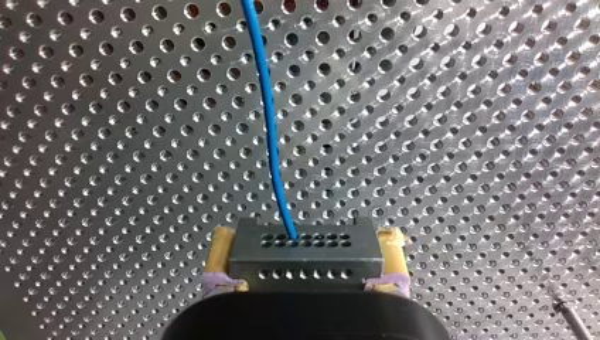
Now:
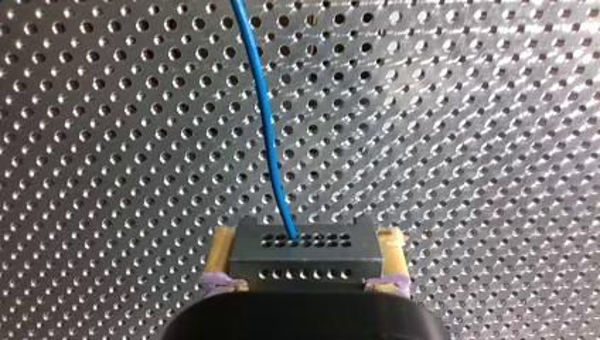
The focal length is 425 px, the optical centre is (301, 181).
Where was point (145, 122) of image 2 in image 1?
out of view
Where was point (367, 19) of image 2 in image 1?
out of view
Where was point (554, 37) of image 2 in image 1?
out of view
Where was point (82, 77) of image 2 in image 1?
out of view
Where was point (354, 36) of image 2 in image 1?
out of view
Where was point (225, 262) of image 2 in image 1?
on the gripper
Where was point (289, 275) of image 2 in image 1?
moved
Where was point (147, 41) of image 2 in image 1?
out of view
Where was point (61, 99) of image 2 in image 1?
out of view
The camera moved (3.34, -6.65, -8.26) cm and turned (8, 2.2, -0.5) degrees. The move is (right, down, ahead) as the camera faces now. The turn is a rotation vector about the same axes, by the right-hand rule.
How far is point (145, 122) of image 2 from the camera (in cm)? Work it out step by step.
In image 1: out of view, so can't triangulate
Depth by eye ≈ 33.6 cm
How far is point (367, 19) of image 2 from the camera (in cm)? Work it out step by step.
In image 1: out of view, so can't triangulate
Depth by eye ≈ 30.7 cm
